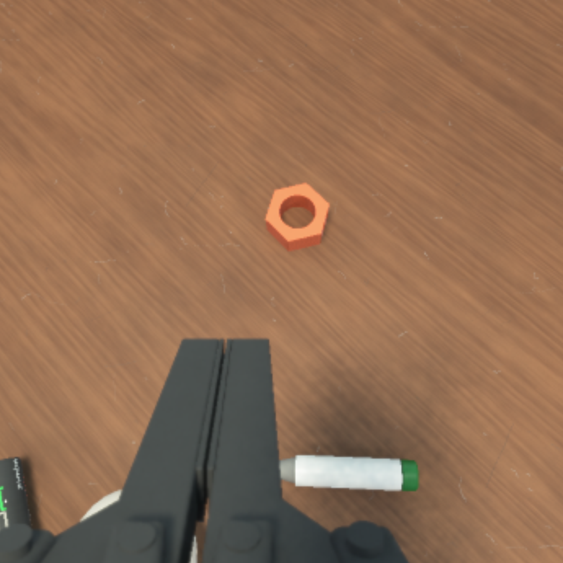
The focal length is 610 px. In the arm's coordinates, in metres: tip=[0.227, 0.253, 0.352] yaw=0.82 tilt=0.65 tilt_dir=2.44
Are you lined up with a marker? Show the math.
Marker: pixel (351, 472)
Where the gripper would land if it went straight down: (270, 434)
Error right in the picture: about 0.046 m
Error up in the picture: about -0.021 m
Picture right, in the arm's axes = (cos(yaw), sin(yaw)) = (cos(0.82), sin(0.82)) = (0.682, 0.731)
Picture up, in the arm's axes = (-sin(yaw), cos(yaw)) = (-0.731, 0.682)
Move = error right * picture right + error up * picture up = 0.046 * (0.682, 0.731) + (-0.021) * (-0.731, 0.682) = (0.047, 0.019) m
Target = tip + move = (0.227, 0.253) + (0.047, 0.019) = (0.274, 0.272) m
Distance to move = sqrt(0.047^2 + 0.019^2) = 0.051 m
Lined up (within 0.02 m)? 0.051 >= 0.02, so no
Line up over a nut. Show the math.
Nut: pixel (304, 201)
Where the gripper would land if it went straight down: (270, 434)
Error right in the picture: about 0.024 m
Error up in the picture: about 0.151 m
Picture right, in the arm's axes = (cos(yaw), sin(yaw)) = (cos(0.82), sin(0.82)) = (0.682, 0.731)
Picture up, in the arm's axes = (-sin(yaw), cos(yaw)) = (-0.731, 0.682)
Move = error right * picture right + error up * picture up = 0.024 * (0.682, 0.731) + 0.151 * (-0.731, 0.682) = (-0.094, 0.121) m
Target = tip + move = (0.227, 0.253) + (-0.094, 0.121) = (0.133, 0.374) m
Distance to move = sqrt((-0.094)^2 + 0.121^2) = 0.153 m
Lined up before moving (within 0.02 m)? 0.153 >= 0.02, so no
